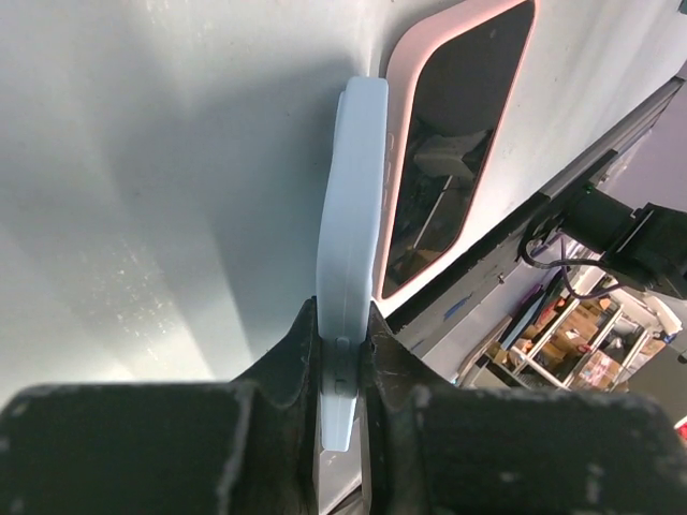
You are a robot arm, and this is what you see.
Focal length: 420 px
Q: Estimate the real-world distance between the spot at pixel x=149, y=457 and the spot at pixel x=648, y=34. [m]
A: About 0.448 meters.
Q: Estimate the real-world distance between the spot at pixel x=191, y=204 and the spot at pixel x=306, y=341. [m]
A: About 0.048 meters.
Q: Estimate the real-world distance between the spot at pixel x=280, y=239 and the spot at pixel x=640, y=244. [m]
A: About 0.439 meters.
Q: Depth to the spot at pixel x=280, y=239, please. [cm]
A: About 15.1 centimeters.
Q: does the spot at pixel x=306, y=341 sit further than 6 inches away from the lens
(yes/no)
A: No.
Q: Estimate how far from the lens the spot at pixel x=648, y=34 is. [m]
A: About 0.337 meters.
